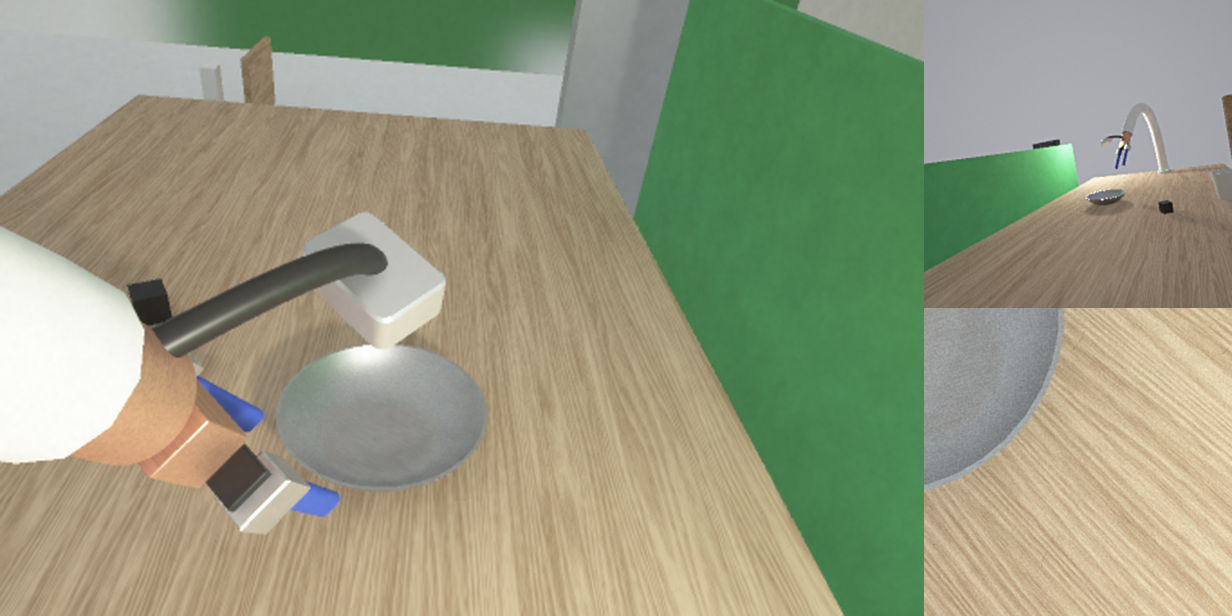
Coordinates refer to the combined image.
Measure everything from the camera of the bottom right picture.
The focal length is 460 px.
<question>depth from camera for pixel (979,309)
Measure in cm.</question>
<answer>That's 28.1 cm.</answer>
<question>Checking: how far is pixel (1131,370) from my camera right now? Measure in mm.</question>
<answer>About 272 mm.</answer>
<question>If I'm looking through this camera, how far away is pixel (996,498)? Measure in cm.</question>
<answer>It's 26.5 cm away.</answer>
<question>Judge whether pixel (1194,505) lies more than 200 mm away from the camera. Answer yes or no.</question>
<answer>yes</answer>
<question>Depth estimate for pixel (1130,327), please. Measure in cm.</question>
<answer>The depth is 27.6 cm.</answer>
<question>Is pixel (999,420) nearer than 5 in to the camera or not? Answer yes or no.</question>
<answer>no</answer>
